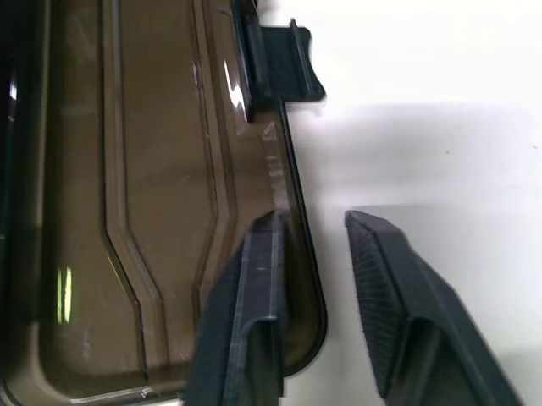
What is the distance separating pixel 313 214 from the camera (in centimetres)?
10.7

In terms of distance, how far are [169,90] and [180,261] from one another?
5.7cm

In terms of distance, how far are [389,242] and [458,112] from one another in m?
0.08

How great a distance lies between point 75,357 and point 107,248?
0.03 meters

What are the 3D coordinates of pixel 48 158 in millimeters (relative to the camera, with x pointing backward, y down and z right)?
(-100, -13, -66)

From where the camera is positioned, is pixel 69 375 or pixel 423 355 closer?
pixel 423 355

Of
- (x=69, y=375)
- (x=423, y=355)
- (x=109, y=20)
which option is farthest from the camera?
(x=109, y=20)

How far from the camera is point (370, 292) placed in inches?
2.90

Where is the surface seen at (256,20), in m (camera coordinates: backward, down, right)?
(-0.118, -0.064, -0.004)

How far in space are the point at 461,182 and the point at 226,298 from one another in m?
0.10

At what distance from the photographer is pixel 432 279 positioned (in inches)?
2.59

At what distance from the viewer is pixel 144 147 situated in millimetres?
105

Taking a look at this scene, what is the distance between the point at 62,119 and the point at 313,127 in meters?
0.08

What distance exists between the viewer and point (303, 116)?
0.12 metres

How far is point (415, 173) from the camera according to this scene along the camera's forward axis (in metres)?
0.12

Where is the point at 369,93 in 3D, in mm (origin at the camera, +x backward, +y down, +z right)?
(-124, -40, 38)

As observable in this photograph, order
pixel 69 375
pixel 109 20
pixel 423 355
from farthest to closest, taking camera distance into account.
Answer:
pixel 109 20
pixel 69 375
pixel 423 355

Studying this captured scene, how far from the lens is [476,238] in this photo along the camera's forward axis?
111 millimetres

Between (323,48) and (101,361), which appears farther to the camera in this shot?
(323,48)

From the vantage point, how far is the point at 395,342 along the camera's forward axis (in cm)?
6.2

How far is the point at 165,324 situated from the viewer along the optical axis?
0.09 meters

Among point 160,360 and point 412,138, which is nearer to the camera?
point 160,360

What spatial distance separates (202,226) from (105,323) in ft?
0.12
